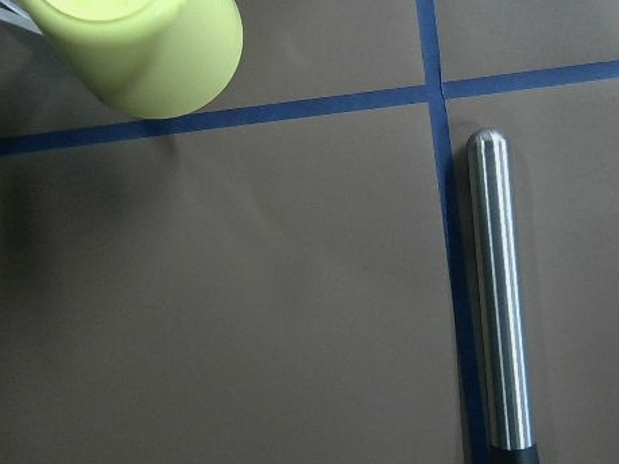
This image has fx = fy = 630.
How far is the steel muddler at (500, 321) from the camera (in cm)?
35.6
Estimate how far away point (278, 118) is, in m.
0.353
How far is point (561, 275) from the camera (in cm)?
35.5
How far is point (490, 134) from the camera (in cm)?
34.0
